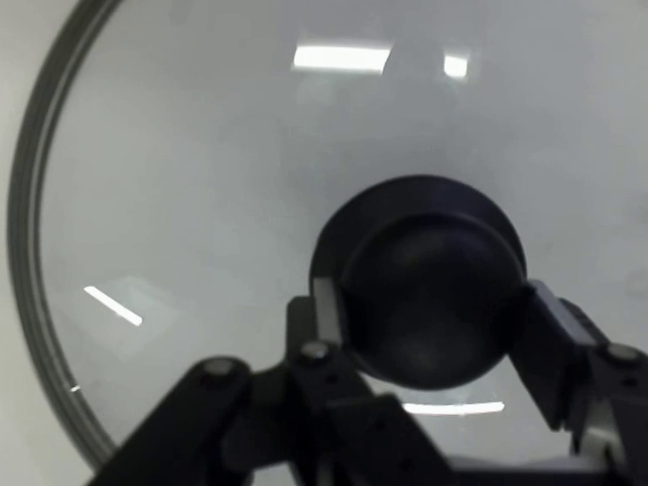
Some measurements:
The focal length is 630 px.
1. How far apart are the spot at pixel (431,181) and the black knob seen at (432,284) in real space, point to point? Measure in cm.
About 3.2 cm.
2. Can you tell if the spot at pixel (218,121) is closer to the camera than the spot at pixel (431,181)?
No
3. Give the 3D distance separating the spot at pixel (268,403) and the spot at pixel (461,273). Measure in cm.
The distance is about 6.4 cm.
4. What's the distance from my viewpoint to the black knob seen at (432,284)? Measure in cm.
Depth: 15.7 cm.
5. distance camera the spot at pixel (453,238)
Measure in cm.
Maybe 15.6 cm.
